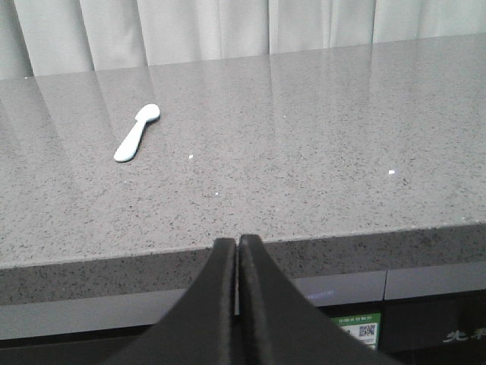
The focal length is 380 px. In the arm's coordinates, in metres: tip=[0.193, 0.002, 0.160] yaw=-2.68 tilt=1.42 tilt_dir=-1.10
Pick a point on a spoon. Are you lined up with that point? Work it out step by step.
Spoon: pixel (137, 132)
Spot straight below the gripper: below the image
Error right in the image ≈ -0.122 m
Error up in the image ≈ 0.337 m
Image right, in the arm's axes = (cos(yaw), sin(yaw)) = (cos(-2.68), sin(-2.68)) = (-0.895, -0.445)
Image up, in the arm's axes = (-sin(yaw), cos(yaw)) = (0.445, -0.895)
Move = error right * image right + error up * image up = -0.122 * (-0.895, -0.445) + 0.337 * (0.445, -0.895) = (0.259, -0.247) m
New position = tip + move = (0.193, 0.002) + (0.259, -0.247) = (0.452, -0.245) m
Distance to move = sqrt(0.259^2 + (-0.247)^2) = 0.358 m
Lined up (within 0.02 m)? 0.358 >= 0.02, so no
